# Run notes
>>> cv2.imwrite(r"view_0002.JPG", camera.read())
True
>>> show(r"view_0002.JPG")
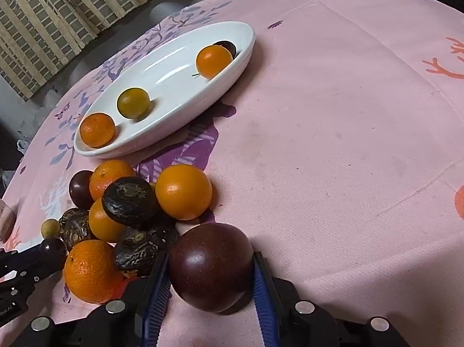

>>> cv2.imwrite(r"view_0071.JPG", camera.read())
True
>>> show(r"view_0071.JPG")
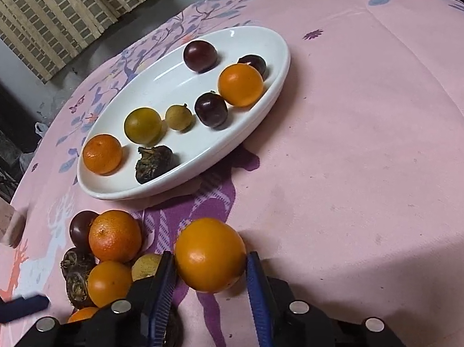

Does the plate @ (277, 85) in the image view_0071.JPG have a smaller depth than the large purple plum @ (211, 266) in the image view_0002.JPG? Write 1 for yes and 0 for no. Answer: 0
